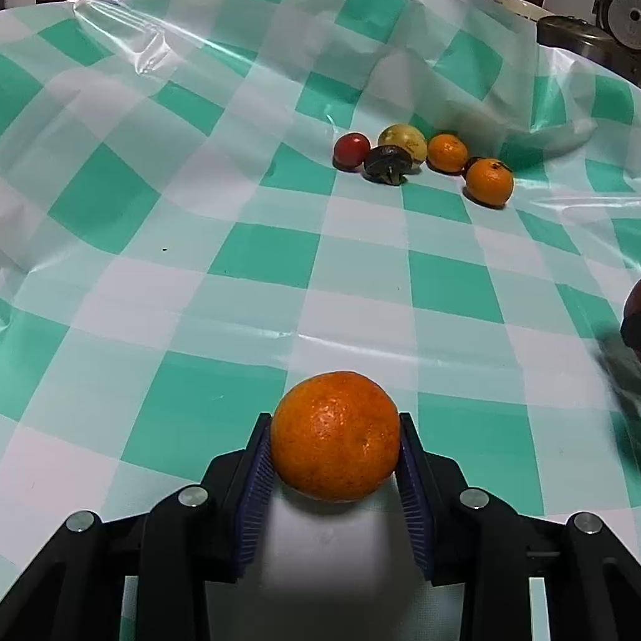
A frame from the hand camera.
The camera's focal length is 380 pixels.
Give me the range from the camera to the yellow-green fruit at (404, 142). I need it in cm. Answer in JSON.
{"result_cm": 30.6}
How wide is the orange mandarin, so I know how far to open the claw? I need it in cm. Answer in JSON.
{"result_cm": 3.7}
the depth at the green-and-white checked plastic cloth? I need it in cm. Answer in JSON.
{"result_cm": 19.3}
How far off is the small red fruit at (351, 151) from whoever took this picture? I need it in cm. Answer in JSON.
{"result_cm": 29.8}
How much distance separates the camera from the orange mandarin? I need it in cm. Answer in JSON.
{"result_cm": 9.6}
